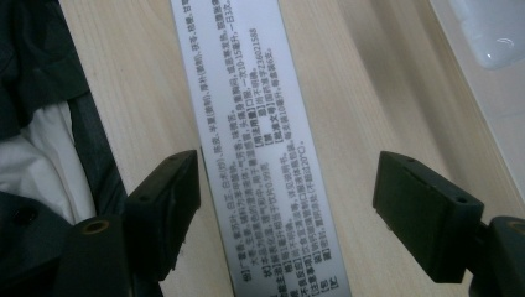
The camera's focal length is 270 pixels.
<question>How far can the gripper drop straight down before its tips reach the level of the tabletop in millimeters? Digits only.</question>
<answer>48</answer>
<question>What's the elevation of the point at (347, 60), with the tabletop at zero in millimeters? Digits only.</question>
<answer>0</answer>
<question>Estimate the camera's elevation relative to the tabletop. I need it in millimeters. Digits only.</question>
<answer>160</answer>
